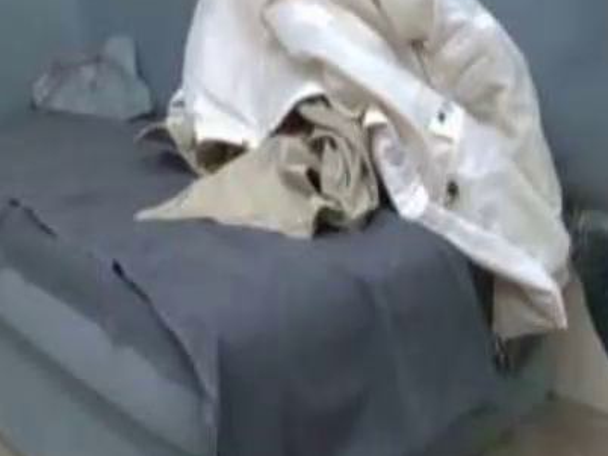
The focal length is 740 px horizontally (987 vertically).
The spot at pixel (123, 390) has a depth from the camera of seventy-five centimetres.
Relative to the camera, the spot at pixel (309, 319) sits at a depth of seventy-five centimetres.
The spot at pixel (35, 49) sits one hundred seventy centimetres from the camera.
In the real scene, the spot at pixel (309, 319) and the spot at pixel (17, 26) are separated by one hundred twenty-one centimetres, point to point.
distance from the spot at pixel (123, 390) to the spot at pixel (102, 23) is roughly one hundred thirteen centimetres
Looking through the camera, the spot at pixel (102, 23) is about one hundred seventy-two centimetres away.
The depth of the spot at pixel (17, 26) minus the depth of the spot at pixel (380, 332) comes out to eighty-six centimetres.
